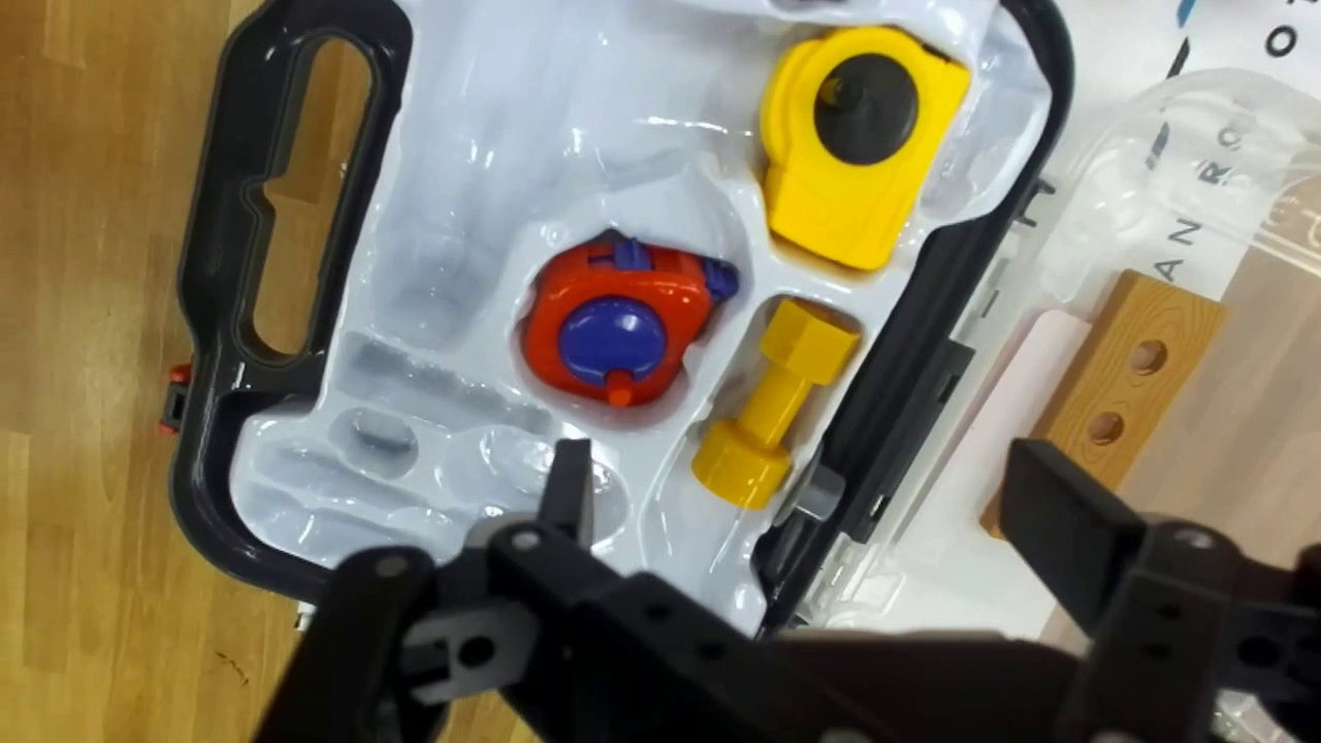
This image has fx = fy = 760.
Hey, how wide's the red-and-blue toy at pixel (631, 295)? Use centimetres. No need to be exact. Best guess: 5 cm.
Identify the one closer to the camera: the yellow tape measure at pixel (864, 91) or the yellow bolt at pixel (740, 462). The nearer one is the yellow tape measure.
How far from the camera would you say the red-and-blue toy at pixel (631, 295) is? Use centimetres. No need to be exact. Close to 23 cm.
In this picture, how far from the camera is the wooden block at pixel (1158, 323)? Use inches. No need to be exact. I'd say 11 in.
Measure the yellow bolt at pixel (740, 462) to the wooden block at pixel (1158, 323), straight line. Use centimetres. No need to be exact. My estimate is 16 cm.
